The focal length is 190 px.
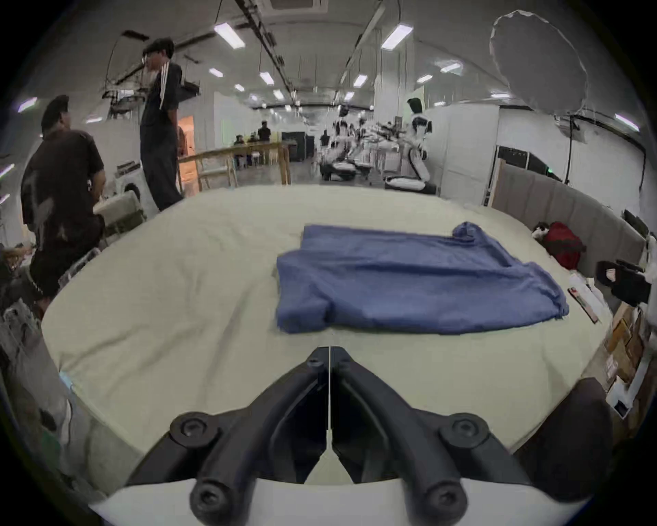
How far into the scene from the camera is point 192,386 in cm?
15.0

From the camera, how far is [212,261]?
0.357 meters

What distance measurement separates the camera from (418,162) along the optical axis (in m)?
2.212

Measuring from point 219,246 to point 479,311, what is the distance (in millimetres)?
538

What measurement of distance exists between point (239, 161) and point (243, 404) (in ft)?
23.093

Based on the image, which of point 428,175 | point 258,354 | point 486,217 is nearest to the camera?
point 258,354

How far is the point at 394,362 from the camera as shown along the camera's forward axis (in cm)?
19.8

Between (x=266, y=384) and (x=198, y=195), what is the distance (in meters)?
1.156

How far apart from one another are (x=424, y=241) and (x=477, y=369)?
0.332m

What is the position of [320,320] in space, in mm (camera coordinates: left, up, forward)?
(10, -71, 236)

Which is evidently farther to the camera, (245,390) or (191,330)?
(191,330)

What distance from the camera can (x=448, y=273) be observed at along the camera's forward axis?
0.325 meters

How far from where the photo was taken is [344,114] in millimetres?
3015

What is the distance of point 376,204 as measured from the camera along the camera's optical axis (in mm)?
736

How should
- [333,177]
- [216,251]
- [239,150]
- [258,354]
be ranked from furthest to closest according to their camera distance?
[333,177]
[239,150]
[216,251]
[258,354]

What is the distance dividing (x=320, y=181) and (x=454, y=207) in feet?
10.622

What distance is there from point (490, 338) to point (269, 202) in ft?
2.595

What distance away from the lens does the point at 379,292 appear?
0.278 m

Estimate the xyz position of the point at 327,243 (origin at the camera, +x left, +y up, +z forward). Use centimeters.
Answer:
(0.2, 4.4, 41.3)

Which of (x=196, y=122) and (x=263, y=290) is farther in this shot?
(x=196, y=122)

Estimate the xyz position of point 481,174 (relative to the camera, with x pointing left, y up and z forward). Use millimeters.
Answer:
(-2193, 1274, 2027)

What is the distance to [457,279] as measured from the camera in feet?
1.033

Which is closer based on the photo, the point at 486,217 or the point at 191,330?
the point at 191,330
